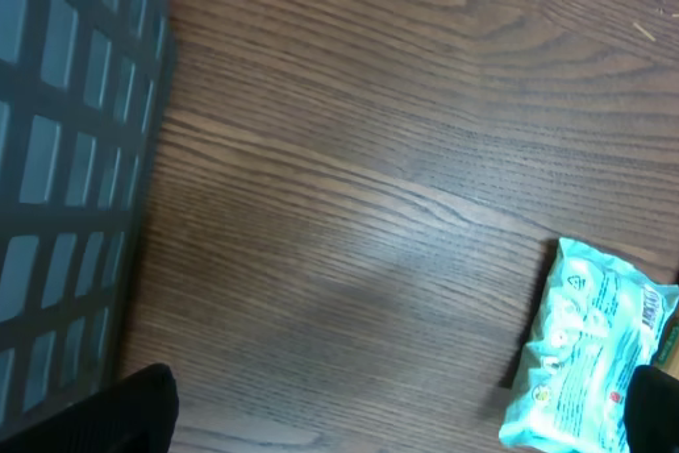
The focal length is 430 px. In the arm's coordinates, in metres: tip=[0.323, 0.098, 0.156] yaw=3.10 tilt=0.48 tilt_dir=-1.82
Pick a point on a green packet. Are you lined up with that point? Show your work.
Green packet: pixel (605, 308)
Spot straight below the gripper: (365, 296)
Offset right in the picture ≈ 0.139 m
Offset up in the picture ≈ -0.005 m
Picture right, in the arm's axes = (cos(yaw), sin(yaw)) = (cos(3.10), sin(3.10)) = (-0.999, 0.042)
Picture up, in the arm's axes = (-sin(yaw), cos(yaw)) = (-0.042, -0.999)
Move = offset right × picture right + offset up × picture up = 0.139 × (-0.999, 0.042) + (-0.005) × (-0.042, -0.999) = (-0.139, 0.011) m
Target = tip + move = (0.323, 0.098) + (-0.139, 0.011) = (0.184, 0.109) m
Length of the move = √((-0.139)² + 0.011²) = 0.139 m
Lined up (within 0.02 m)? 0.139 ≥ 0.02, so no
